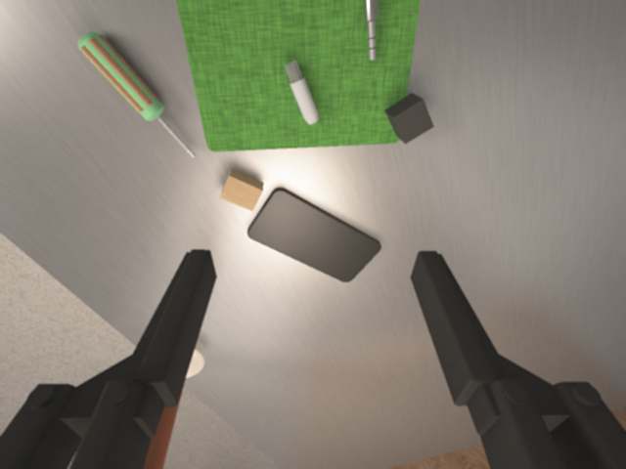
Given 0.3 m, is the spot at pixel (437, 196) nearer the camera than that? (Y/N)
N
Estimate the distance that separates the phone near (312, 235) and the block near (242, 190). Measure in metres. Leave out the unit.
0.103
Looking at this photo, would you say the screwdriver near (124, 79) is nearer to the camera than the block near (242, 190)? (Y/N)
Y
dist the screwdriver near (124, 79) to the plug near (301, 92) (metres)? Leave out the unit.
0.148
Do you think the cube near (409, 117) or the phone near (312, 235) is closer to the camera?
cube
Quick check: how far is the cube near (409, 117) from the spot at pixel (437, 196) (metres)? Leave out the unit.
0.122
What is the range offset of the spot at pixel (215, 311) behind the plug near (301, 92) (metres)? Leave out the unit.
0.165
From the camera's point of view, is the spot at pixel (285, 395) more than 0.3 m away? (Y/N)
Y
